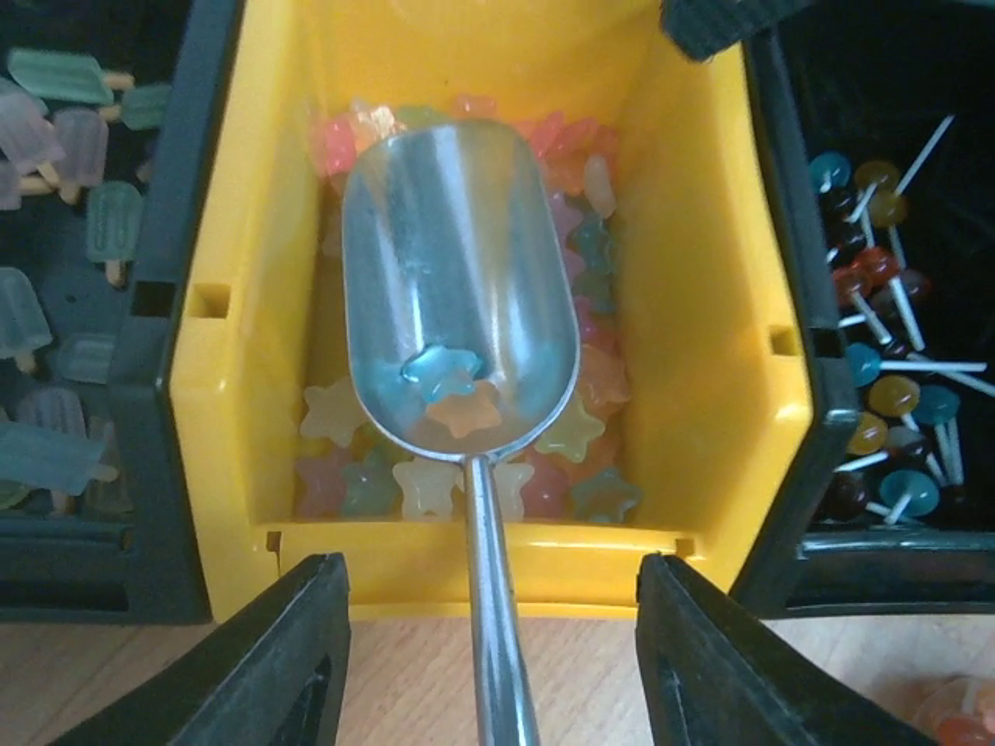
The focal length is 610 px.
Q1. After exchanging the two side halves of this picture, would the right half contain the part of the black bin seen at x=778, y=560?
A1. no

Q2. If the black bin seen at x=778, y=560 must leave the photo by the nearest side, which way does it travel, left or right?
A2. right

